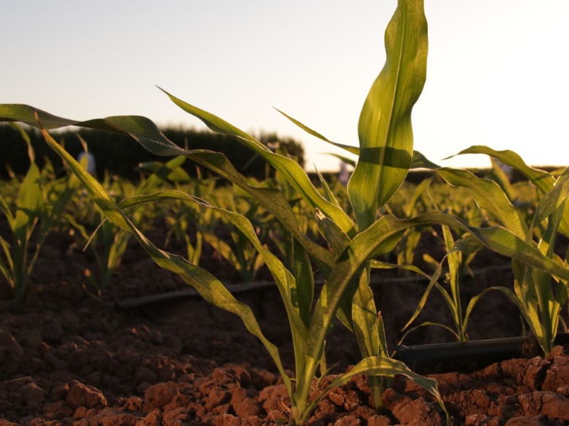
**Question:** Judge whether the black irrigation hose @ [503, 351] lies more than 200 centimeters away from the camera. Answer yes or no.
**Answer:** no

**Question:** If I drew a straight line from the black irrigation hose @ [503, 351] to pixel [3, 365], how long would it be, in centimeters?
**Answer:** 72.3

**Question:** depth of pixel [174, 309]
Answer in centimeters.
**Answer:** 184.6

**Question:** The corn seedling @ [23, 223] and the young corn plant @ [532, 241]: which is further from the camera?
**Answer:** corn seedling

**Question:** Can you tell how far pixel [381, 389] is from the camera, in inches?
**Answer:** 41.9

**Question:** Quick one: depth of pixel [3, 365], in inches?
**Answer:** 55.5

